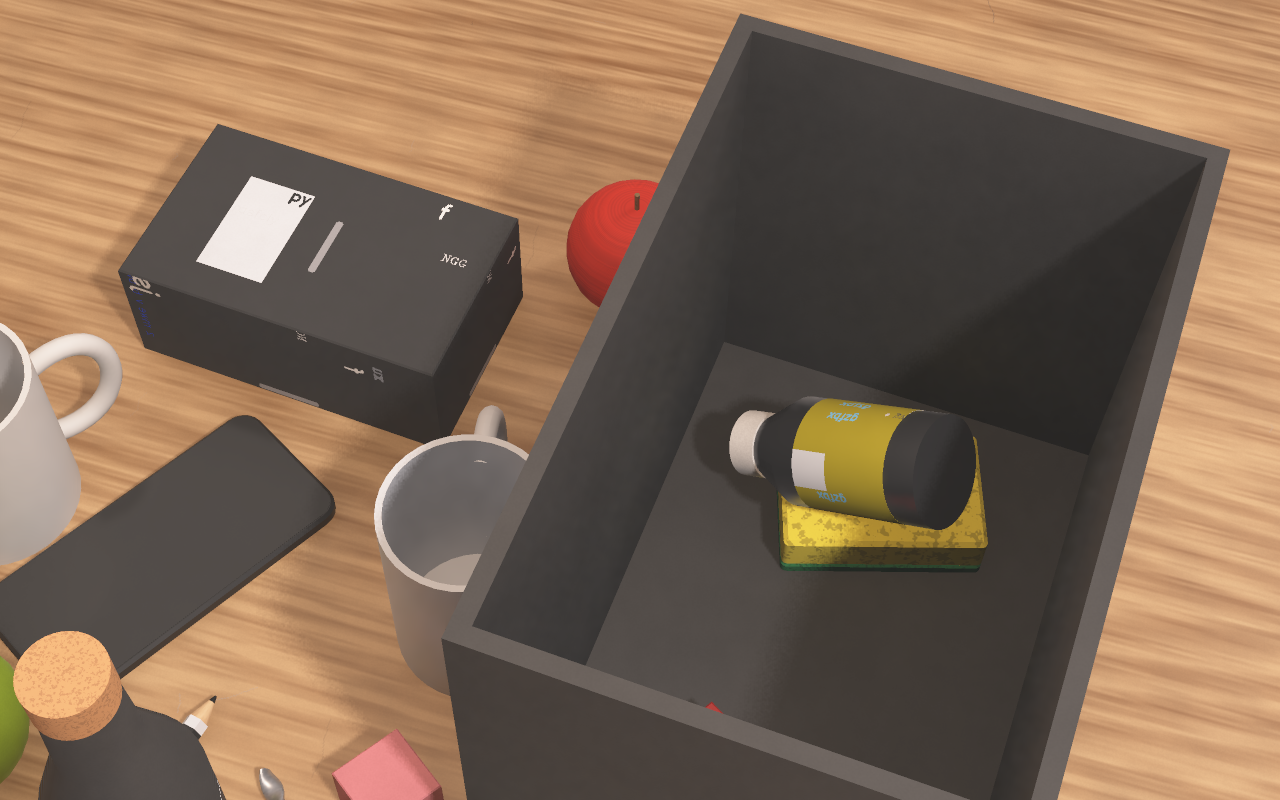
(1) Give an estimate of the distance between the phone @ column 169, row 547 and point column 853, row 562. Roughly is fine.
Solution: 313 mm
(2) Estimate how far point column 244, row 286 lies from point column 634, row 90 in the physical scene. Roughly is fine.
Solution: 266 mm
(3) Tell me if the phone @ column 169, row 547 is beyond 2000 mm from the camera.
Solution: nope
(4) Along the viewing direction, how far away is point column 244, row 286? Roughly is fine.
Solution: 890 mm
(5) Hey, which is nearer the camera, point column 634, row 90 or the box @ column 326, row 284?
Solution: the box @ column 326, row 284
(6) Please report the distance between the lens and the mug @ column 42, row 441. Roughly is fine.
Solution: 844 mm
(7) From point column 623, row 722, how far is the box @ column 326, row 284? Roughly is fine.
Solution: 343 mm
